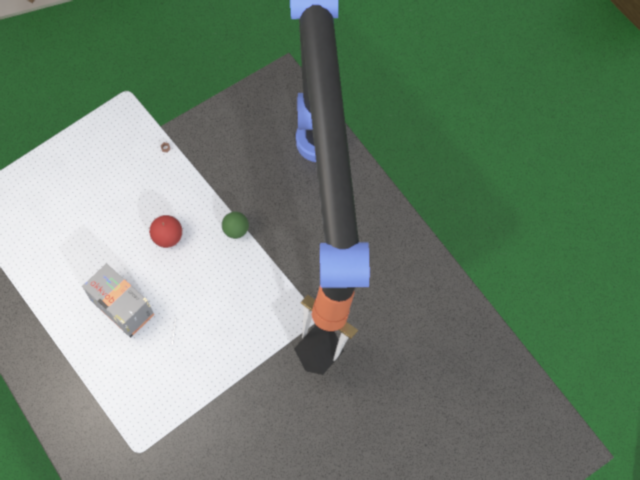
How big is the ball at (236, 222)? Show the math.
Physical size ≈ 5.5 cm
Opposite edges: (225, 234), (244, 215)
Size in the image = sqrt((244 - 225)^2 + (234 - 215)^2) = 27 px
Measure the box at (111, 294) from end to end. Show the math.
Physical size ≈ 14.0 cm
Opposite edges: (92, 276), (144, 324)
Size in the image = sqrt((144 - 92)^2 + (324 - 276)^2) = 71 px
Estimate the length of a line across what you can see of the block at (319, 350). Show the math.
Physical size ≈ 7.4 cm
Opposite edges: (304, 337), (333, 362)
Size in the image = sqrt((333 - 304)^2 + (362 - 337)^2) = 38 px
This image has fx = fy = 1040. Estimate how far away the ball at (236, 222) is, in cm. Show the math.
Distance = focal length * physical size / size in the image = 1040 * 5.5 / 27 = 211.9 cm
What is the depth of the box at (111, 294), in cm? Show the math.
Distance = focal length * physical size / size in the image = 1040 * 14.0 / 71 = 205.1 cm
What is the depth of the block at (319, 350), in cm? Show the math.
Distance = focal length * physical size / size in the image = 1040 * 7.4 / 38 = 202.5 cm
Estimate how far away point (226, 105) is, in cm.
229.2
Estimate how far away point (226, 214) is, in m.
2.137
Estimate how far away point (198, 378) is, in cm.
203.6
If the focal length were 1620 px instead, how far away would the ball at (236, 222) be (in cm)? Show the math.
Distance = focal length * physical size / size in the image = 1620 * 5.5 / 27 = 330.0 cm
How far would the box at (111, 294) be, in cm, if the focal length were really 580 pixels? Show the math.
Distance = focal length * physical size / size in the image = 580 * 14.0 / 71 = 114.4 cm
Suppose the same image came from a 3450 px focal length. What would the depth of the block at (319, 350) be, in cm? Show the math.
Distance = focal length * physical size / size in the image = 3450 * 7.4 / 38 = 671.8 cm
